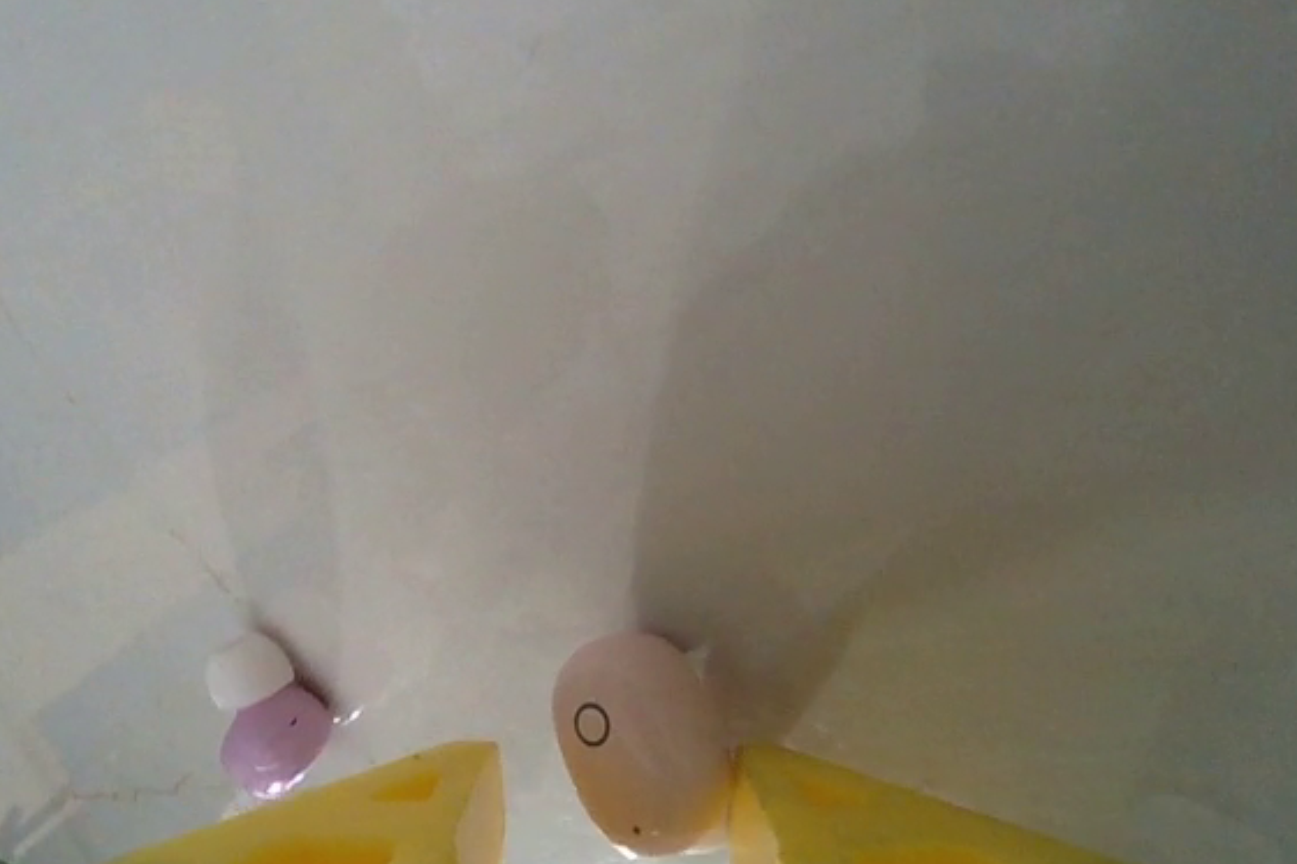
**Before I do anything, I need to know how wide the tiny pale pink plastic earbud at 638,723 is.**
16 mm

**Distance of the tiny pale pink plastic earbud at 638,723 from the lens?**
Around 84 mm.

